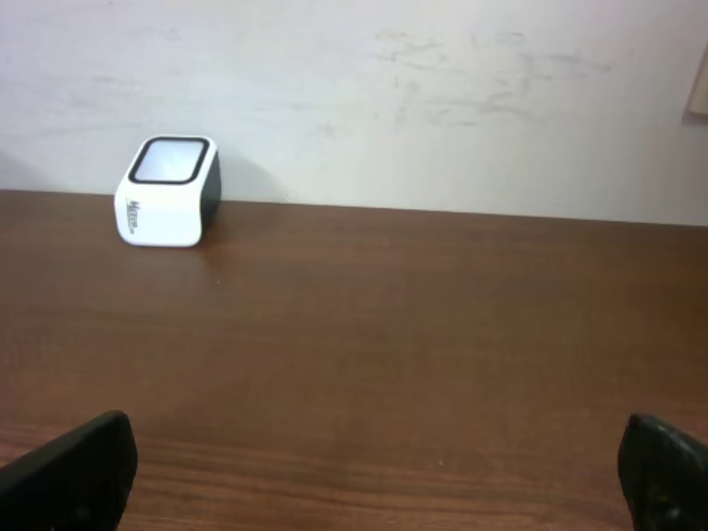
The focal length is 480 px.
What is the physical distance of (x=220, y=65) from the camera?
566 mm

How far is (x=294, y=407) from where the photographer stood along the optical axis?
12.93 inches

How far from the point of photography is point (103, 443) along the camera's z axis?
8.7 centimetres

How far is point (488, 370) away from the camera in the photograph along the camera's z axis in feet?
1.193

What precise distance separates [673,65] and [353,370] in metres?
0.499

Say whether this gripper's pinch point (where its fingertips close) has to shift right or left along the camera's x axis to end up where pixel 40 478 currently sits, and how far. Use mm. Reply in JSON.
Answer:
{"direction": "left", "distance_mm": 49}

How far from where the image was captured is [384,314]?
0.426m

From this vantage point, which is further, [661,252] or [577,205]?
[577,205]

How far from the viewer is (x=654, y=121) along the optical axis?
0.553 m

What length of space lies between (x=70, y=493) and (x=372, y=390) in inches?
10.97

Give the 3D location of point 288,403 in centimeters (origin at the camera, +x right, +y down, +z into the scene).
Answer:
(-4.5, 9.5, 33.3)

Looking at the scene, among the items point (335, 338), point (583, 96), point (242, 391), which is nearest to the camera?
point (242, 391)

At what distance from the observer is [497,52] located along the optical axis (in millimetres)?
533

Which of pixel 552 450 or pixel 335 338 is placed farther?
pixel 335 338

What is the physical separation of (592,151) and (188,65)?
0.499 m

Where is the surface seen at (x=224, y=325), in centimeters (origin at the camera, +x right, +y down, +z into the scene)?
(-10.9, 5.1, 41.0)

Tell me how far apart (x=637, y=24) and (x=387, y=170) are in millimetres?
320

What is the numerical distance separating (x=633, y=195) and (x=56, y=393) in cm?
64.8

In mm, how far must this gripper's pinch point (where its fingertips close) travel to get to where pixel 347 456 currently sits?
217

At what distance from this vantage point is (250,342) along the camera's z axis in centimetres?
38.9

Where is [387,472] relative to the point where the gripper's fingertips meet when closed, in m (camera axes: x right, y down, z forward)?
(0.017, 0.089, 0.190)

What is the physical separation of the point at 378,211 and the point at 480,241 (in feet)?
0.462

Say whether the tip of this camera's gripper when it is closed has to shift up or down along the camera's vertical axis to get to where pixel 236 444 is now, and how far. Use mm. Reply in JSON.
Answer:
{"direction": "down", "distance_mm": 77}

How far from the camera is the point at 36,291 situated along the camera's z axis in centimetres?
44.9

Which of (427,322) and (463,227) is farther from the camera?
(463,227)

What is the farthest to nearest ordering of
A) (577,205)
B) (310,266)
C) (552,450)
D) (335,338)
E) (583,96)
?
1. (577,205)
2. (583,96)
3. (310,266)
4. (335,338)
5. (552,450)

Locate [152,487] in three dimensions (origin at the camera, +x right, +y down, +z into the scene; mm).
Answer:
(-114, 126, 275)
